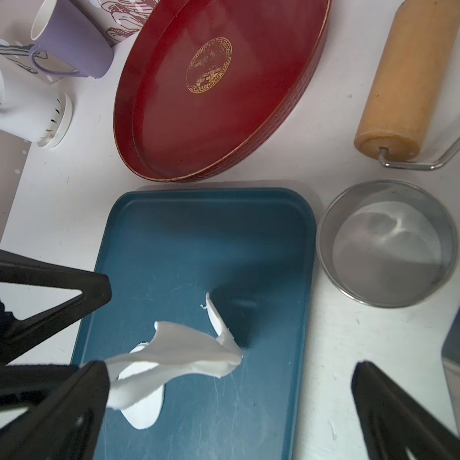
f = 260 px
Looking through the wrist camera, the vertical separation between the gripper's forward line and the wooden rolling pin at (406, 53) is 10.7 cm up.
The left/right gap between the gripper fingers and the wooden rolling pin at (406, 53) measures 10.9 cm right.
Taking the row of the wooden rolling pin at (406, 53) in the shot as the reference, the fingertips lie below it.
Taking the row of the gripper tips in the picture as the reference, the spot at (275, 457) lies below it.
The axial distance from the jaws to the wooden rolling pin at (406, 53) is 12.8 cm.
